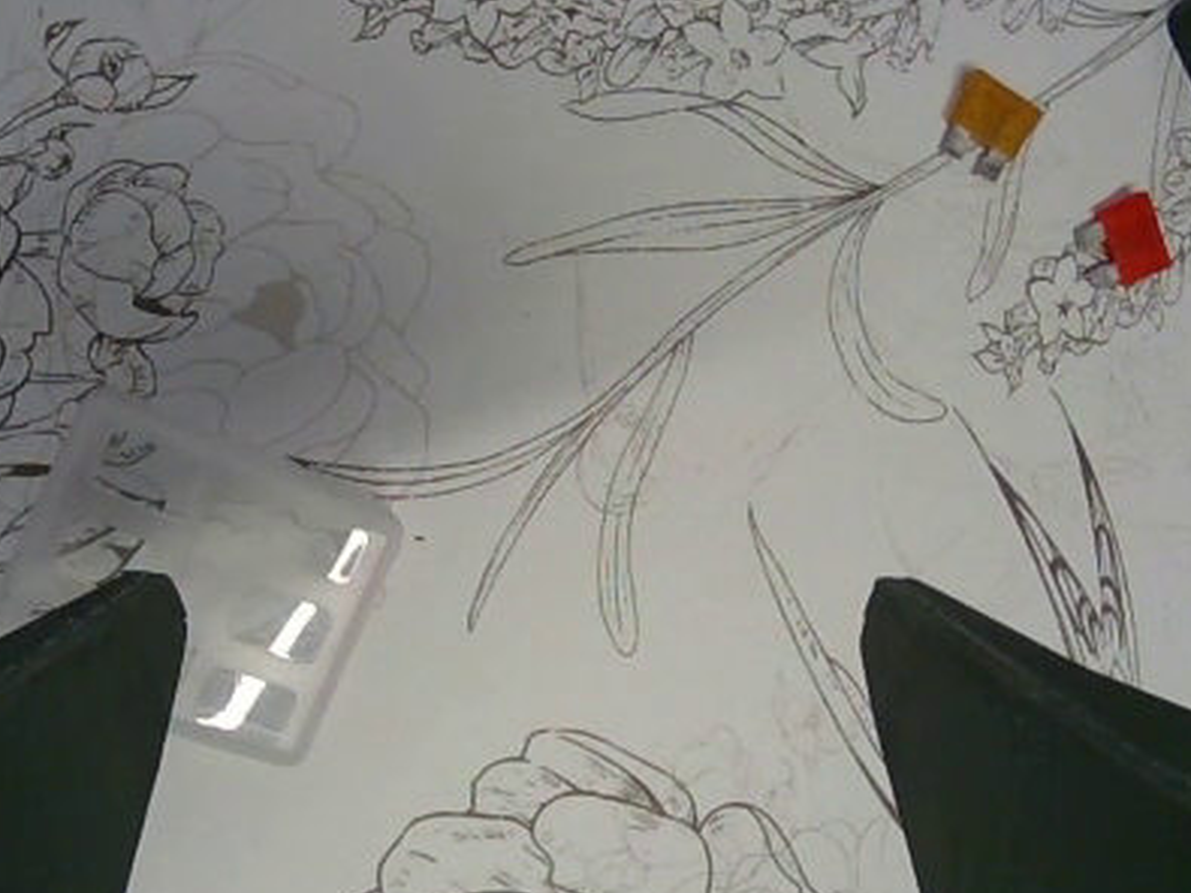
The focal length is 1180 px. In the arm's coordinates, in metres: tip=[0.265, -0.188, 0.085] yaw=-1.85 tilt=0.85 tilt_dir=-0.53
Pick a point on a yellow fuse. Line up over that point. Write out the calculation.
Yellow fuse: at (990, 119)
Spot straight below the gripper: (385, 526)
Gap right in the image ≈ 0.132 m
Gap up in the image ≈ 0.085 m
Image right, in the arm's axes = (cos(yaw), sin(yaw)) = (cos(-1.85), sin(-1.85)) = (-0.276, -0.961)
Image up, in the arm's axes = (-sin(yaw), cos(yaw)) = (0.961, -0.276)
Move = gap right * image right + gap up * image up = 0.132 * (-0.276, -0.961) + 0.085 * (0.961, -0.276) = (0.045, -0.150) m
New position = tip + move = (0.265, -0.188) + (0.045, -0.150) = (0.310, -0.338) m
Distance to move = sqrt(0.045^2 + (-0.150)^2) = 0.157 m
Lined up to begin with (within 0.02 m)? 0.157 >= 0.02, so no
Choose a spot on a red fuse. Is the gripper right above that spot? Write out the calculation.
Red fuse: at (1123, 239)
Spot straight below the gripper: (385, 526)
Gap right in the image ≈ 0.167 m
Gap up in the image ≈ 0.059 m
Image right, in the arm's axes = (cos(yaw), sin(yaw)) = (cos(-1.85), sin(-1.85)) = (-0.276, -0.961)
Image up, in the arm's axes = (-sin(yaw), cos(yaw)) = (0.961, -0.276)
Move = gap right * image right + gap up * image up = 0.167 * (-0.276, -0.961) + 0.059 * (0.961, -0.276) = (0.011, -0.177) m
New position = tip + move = (0.265, -0.188) + (0.011, -0.177) = (0.276, -0.365) m
Distance to move = sqrt(0.011^2 + (-0.177)^2) = 0.177 m
Lined up (within 0.02 m)? 0.177 >= 0.02, so no
